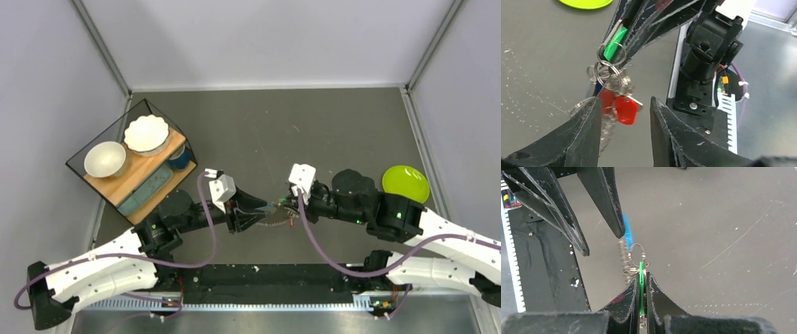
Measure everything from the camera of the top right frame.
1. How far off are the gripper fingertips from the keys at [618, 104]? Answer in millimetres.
23 mm, roughly.
